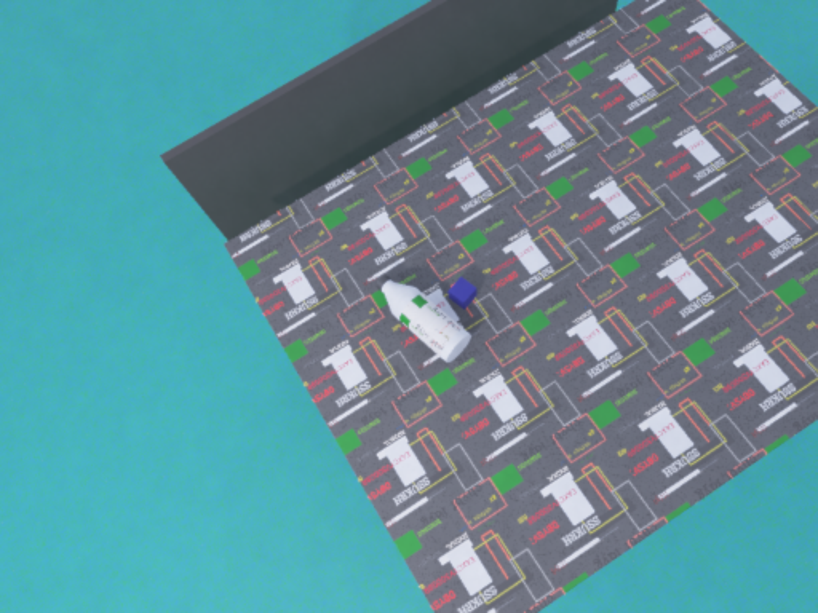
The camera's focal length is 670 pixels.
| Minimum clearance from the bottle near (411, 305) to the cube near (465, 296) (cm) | 3 cm |
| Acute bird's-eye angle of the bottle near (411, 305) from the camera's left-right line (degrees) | 44° |
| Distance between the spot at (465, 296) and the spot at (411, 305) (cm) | 10 cm |
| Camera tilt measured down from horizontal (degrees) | 68° |
